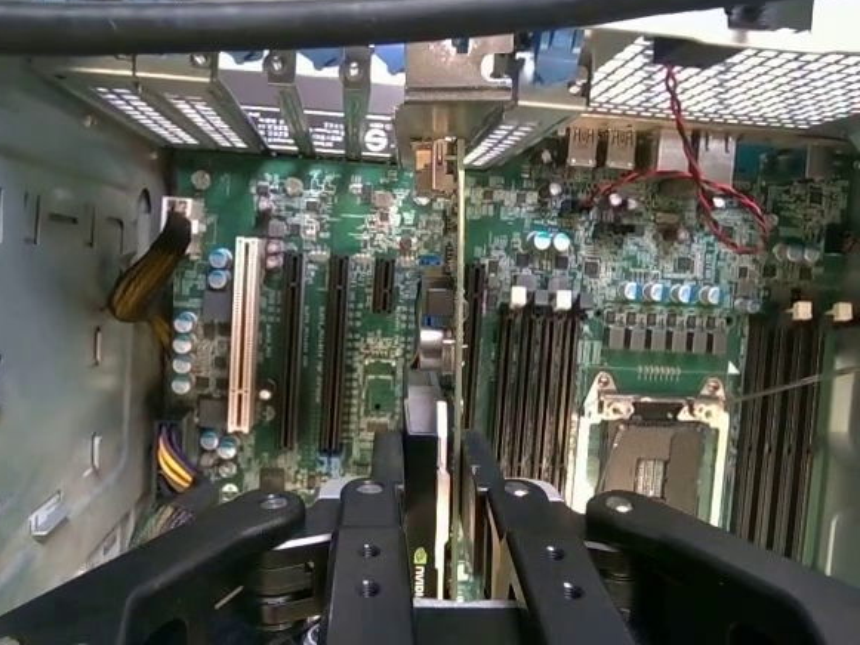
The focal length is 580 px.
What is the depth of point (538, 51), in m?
0.147
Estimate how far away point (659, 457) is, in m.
0.281
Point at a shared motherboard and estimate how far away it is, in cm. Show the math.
Pixel: (625, 327)
Opposite edges: (173, 304), (821, 352)
Span in the image = √((821 − 173)² + (352 − 304)²) = 650 px
Actual span ≈ 31.1 cm
Depth = focal length × actual span ÷ span in the image = 580 × 31.1 ÷ 650 = 27.8 cm
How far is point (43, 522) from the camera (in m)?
0.175
